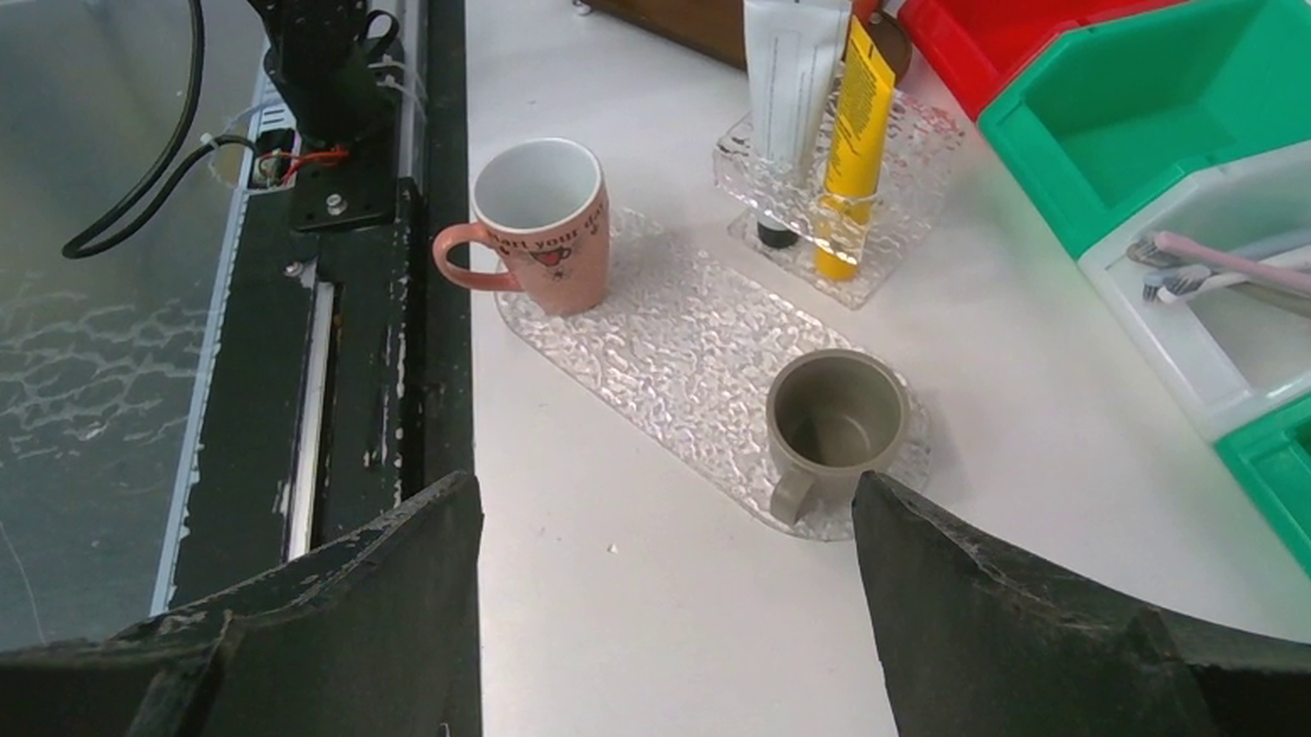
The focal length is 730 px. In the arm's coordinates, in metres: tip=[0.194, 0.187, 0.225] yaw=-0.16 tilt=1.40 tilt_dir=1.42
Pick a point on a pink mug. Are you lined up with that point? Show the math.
Pink mug: pixel (537, 189)
Going straight down, the gripper lands at: (715, 667)
Error right in the picture ~ -0.088 m
Error up in the picture ~ 0.242 m
Picture right, in the arm's axes = (cos(yaw), sin(yaw)) = (cos(-0.16), sin(-0.16)) = (0.987, -0.159)
Picture up, in the arm's axes = (-sin(yaw), cos(yaw)) = (0.159, 0.987)
Move = error right * picture right + error up * picture up = -0.088 * (0.987, -0.159) + 0.242 * (0.159, 0.987) = (-0.048, 0.253) m
Target = tip + move = (0.194, 0.187) + (-0.048, 0.253) = (0.146, 0.440) m
Length of the move = sqrt((-0.048)**2 + 0.253**2) = 0.258 m
Lined up (within 0.02 m)? 0.258 >= 0.02, so no
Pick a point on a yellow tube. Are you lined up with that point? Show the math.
Yellow tube: pixel (865, 96)
Going straight down, the gripper lands at: (715, 667)
Error right in the picture ~ 0.081 m
Error up in the picture ~ 0.224 m
Picture right, in the arm's axes = (cos(yaw), sin(yaw)) = (cos(-0.16), sin(-0.16)) = (0.987, -0.159)
Picture up, in the arm's axes = (-sin(yaw), cos(yaw)) = (0.159, 0.987)
Move = error right * picture right + error up * picture up = 0.081 * (0.987, -0.159) + 0.224 * (0.159, 0.987) = (0.116, 0.208) m
Target = tip + move = (0.194, 0.187) + (0.116, 0.208) = (0.310, 0.395) m
Length of the move = sqrt(0.116**2 + 0.208**2) = 0.238 m
Lined up (within 0.02 m)? 0.238 >= 0.02, so no
